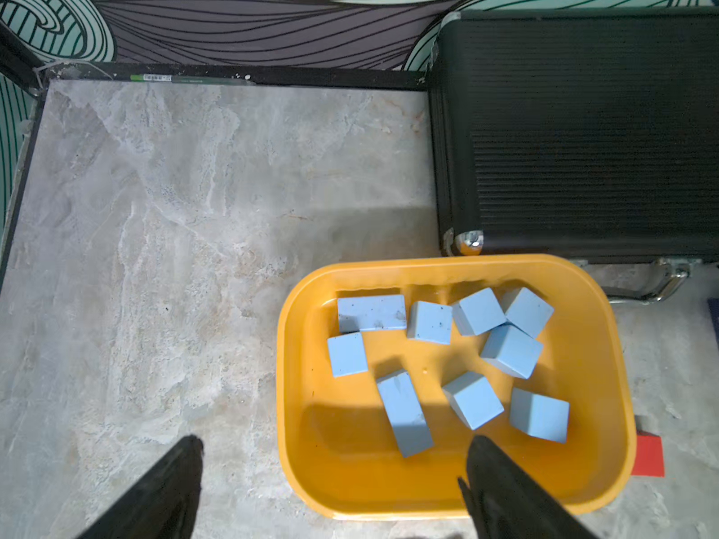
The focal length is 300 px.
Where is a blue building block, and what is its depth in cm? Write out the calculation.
Location: (538, 412)
Opposite edges: (534, 436), (544, 396)
Span in the image = sqrt((544 - 534)^2 + (436 - 396)^2) = 41 px
Physical span ≈ 3.1 cm
Depth = focal length * physical span / span in the image = 300 * 3.1 / 41 = 22.7 cm
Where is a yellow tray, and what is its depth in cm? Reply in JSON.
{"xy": [349, 474], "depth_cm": 24.4}
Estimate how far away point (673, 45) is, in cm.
25.6
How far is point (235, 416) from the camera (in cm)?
27.6
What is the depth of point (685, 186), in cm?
23.4
